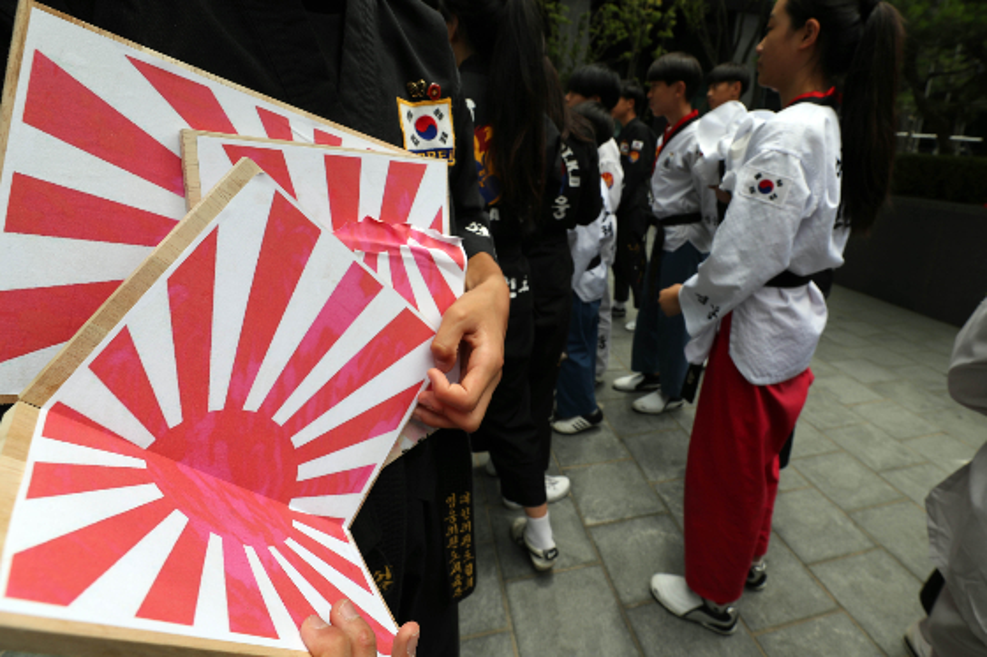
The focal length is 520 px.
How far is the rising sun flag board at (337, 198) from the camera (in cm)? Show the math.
Endpoints: (181, 132), (464, 275)
Real size ~ 37.4 cm
Size in the image = sqrt((464 - 181)**2 + (275 - 132)**2) = 317 px
Depth = focal length * real size / size in the image = 520 * 37.4 / 317 = 61.4 cm
